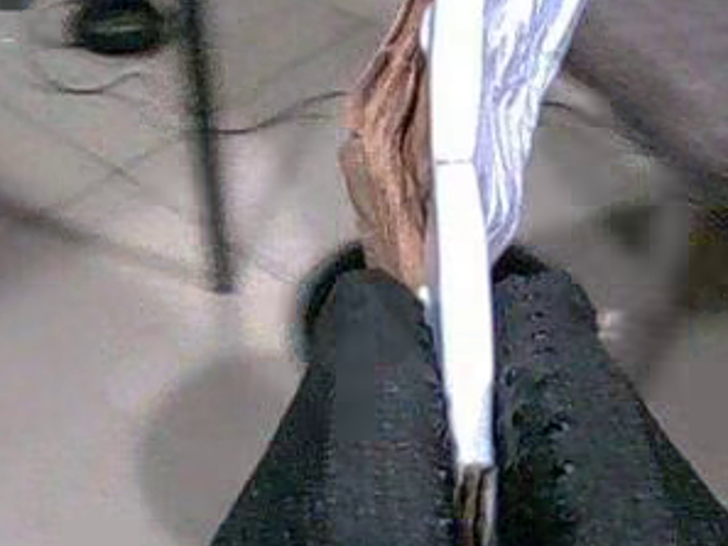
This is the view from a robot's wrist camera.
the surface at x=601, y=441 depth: 6.8 cm
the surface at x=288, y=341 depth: 110.7 cm
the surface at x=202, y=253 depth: 120.7 cm
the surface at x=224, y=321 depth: 112.6 cm
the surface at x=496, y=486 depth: 7.2 cm
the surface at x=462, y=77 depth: 10.4 cm
